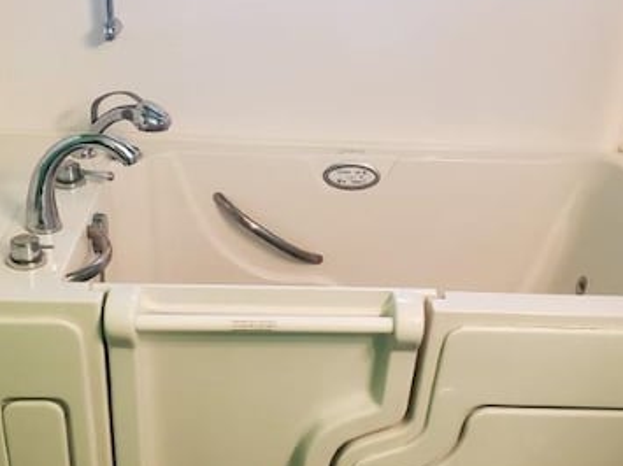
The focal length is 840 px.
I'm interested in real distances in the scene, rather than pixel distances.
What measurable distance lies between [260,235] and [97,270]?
0.57 m

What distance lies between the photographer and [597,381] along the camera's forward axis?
4.04 ft

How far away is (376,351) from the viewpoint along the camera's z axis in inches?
48.1

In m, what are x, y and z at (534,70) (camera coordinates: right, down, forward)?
(0.49, -0.35, 1.85)

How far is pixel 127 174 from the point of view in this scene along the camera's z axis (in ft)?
5.77

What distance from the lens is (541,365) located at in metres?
1.22

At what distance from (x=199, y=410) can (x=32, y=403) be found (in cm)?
24

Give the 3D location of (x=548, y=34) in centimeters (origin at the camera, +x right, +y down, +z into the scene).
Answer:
(51, -42, 183)

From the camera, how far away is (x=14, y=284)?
1.19 m

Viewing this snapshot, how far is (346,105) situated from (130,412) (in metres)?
0.92

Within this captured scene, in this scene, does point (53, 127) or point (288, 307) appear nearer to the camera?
point (288, 307)

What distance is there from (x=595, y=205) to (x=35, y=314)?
4.05ft

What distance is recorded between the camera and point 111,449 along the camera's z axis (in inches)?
49.1

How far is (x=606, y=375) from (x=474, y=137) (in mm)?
812

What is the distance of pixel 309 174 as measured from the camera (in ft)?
6.06

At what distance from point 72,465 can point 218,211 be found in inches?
29.7

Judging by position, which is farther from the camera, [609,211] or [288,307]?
[609,211]

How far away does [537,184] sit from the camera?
1.88 m

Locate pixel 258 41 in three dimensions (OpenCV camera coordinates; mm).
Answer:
(-111, -403, 1809)

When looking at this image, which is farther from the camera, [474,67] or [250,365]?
[474,67]

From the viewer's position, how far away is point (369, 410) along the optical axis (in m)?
1.24
